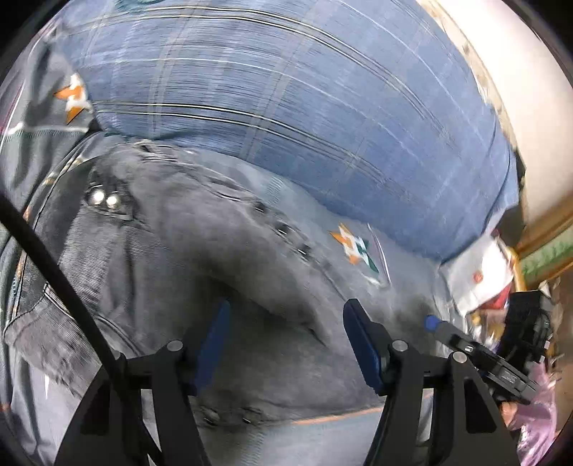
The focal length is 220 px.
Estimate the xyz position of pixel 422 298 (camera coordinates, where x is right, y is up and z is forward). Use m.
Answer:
(0.291, -0.113, 0.392)

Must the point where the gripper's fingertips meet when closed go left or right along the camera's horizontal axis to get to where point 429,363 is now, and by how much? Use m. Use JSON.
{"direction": "right", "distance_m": 0.057}

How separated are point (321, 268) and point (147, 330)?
185mm

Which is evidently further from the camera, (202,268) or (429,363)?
(202,268)

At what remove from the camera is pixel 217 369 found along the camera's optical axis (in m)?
0.15

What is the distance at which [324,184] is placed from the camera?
1.187 feet

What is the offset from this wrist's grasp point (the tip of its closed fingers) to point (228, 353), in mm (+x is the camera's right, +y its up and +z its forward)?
(-49, -57, 36)

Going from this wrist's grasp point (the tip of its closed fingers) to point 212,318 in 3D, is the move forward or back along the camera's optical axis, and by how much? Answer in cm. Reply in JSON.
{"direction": "back", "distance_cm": 3.4}

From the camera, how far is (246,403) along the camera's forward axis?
14.8cm

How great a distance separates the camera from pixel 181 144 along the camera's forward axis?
0.886 ft

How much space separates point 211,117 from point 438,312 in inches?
22.94

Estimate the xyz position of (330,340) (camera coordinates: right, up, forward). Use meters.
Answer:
(0.050, -0.108, 0.229)

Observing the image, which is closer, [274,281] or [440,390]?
[440,390]

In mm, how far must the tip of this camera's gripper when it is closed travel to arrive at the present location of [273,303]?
87

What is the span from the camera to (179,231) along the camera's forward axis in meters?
0.19

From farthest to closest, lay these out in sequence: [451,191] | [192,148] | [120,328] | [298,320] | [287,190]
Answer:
[451,191] → [287,190] → [192,148] → [298,320] → [120,328]

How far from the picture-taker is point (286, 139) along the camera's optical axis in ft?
0.97

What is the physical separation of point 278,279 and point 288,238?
0.04 m

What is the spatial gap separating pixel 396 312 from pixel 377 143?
0.27 m

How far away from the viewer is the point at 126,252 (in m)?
0.15

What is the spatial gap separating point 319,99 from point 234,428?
38.7cm

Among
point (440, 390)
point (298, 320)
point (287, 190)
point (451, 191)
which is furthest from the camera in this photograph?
point (451, 191)

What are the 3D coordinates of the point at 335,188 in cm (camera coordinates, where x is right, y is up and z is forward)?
(8.7, 10.0, 36.9)

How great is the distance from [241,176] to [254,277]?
148mm

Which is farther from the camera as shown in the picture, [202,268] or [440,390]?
[202,268]

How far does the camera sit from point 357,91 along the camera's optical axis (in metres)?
0.25

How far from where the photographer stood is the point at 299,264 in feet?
0.76
